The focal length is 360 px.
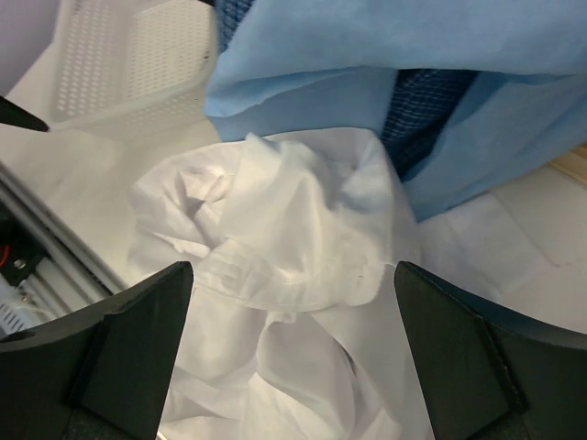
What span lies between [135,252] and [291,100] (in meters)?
0.243

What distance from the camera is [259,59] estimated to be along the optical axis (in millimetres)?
181

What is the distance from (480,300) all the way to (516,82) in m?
0.136

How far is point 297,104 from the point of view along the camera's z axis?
0.247m

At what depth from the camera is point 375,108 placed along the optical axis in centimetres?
24.7

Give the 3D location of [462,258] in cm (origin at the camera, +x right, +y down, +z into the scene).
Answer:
(17.0, 3.6, 36.7)

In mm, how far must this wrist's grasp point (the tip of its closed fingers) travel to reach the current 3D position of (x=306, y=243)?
68

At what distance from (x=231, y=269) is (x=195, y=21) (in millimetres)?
534

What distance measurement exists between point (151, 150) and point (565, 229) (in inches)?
20.92

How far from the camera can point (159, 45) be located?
0.605 m

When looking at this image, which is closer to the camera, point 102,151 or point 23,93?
point 102,151

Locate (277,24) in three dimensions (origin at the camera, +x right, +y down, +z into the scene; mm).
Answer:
(-8, -85, 152)

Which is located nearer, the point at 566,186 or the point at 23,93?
the point at 566,186

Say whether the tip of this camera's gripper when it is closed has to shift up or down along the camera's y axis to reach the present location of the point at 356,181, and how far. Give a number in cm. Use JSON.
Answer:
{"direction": "up", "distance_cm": 4.6}

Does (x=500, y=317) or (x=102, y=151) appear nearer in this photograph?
(x=500, y=317)

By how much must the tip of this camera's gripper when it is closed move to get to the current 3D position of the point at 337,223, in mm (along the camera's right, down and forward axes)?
(25, -20, 52)

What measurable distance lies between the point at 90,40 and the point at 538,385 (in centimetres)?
70.4

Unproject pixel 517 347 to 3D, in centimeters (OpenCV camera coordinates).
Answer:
(4.3, 2.4, 6.9)

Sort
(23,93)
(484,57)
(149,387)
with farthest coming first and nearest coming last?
(23,93), (484,57), (149,387)

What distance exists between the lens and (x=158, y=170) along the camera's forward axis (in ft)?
1.244

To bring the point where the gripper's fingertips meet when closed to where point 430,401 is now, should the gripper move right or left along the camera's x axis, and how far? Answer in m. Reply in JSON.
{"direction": "right", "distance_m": 0.044}

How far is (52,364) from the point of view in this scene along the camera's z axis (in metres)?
0.065

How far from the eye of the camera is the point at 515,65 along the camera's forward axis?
15.1 centimetres

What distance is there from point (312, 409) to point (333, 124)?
209 mm

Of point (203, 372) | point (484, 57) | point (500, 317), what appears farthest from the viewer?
point (203, 372)

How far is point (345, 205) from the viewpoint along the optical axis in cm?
20.3

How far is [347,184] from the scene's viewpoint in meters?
0.225
